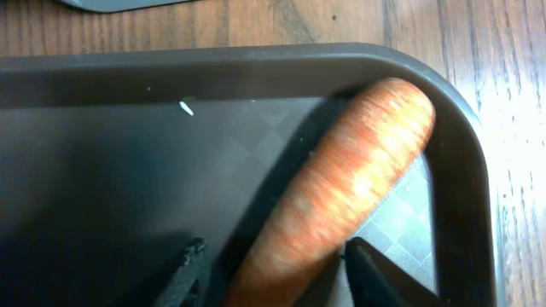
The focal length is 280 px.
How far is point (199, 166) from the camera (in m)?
0.10
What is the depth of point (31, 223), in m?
0.10
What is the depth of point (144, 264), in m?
0.10
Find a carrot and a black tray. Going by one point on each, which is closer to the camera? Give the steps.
Carrot: pixel (370, 146), depth: about 8.1 cm
Black tray: pixel (131, 176), depth: about 10.5 cm
Compare the depths: 8.1 < 10.5
Answer: carrot
